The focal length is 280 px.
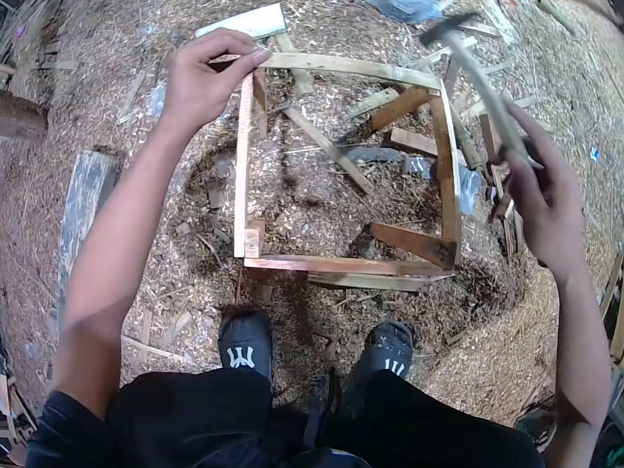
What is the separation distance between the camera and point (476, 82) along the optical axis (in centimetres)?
17.9

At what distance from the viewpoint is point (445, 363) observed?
556mm

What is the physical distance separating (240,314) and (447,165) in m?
0.451

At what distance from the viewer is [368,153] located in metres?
0.507

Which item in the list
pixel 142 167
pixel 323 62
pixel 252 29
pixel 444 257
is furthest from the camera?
pixel 252 29

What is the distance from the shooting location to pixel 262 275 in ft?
1.696

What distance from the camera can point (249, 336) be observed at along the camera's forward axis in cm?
50.0

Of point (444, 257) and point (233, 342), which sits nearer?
point (444, 257)

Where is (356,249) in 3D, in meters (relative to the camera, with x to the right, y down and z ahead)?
(0.083, 0.030, 0.516)

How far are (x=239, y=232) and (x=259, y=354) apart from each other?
0.332 meters

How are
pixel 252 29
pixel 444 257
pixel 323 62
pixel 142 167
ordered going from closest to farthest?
1. pixel 142 167
2. pixel 323 62
3. pixel 444 257
4. pixel 252 29

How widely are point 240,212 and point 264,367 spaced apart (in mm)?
364

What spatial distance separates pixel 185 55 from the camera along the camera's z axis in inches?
7.91

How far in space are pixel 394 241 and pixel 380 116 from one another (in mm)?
230

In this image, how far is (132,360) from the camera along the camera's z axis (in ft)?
1.826

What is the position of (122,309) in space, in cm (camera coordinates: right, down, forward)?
(-20.4, 8.3, 24.0)

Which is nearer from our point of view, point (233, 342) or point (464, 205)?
point (464, 205)

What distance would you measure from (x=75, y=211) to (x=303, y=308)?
0.554 m

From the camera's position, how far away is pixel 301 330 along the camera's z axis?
1.749 feet

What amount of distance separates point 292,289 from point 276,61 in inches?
15.87

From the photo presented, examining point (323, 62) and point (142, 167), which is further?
point (323, 62)

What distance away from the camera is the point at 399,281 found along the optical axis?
1.613ft

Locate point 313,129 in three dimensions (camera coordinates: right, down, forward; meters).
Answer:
(0.005, -0.195, 0.487)
